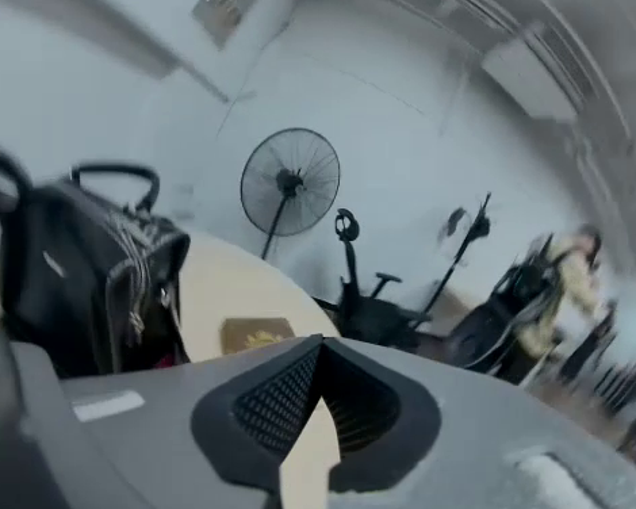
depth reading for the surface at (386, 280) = 1.64m.
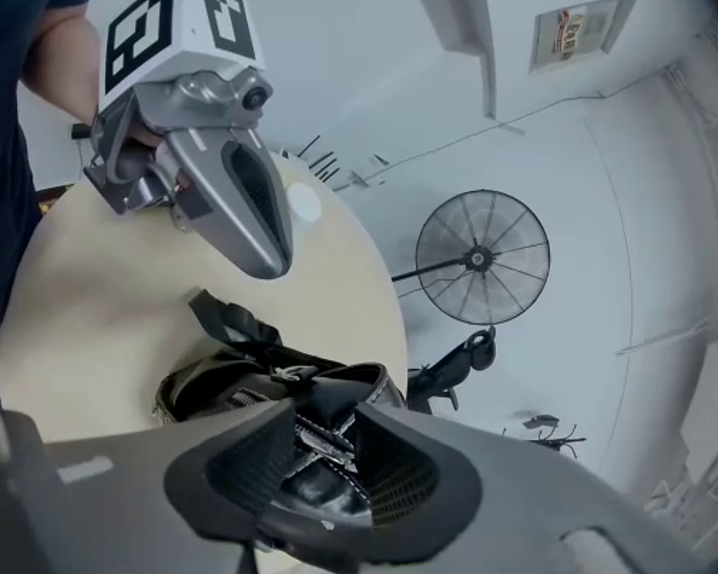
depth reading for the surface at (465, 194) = 1.16m.
